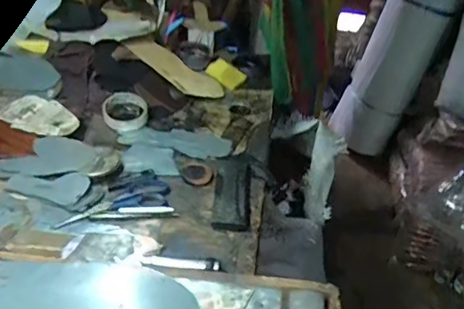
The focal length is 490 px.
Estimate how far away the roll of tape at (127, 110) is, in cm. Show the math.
Edge pixels: (101, 112), (147, 112)
Real size: about 9.1 cm
Apparent size = 147 - 101 = 46 px
Distance from the camera = focal length * real size / apparent size = 490 * 9.1 / 46 = 96.9 cm
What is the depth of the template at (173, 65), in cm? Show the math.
Edge pixels: (128, 41), (218, 97)
Real size: about 23.3 cm
Apparent size = sqrt((218 - 128)^2 + (97 - 41)^2) = 106 px
Distance from the camera = focal length * real size / apparent size = 490 * 23.3 / 106 = 107.7 cm
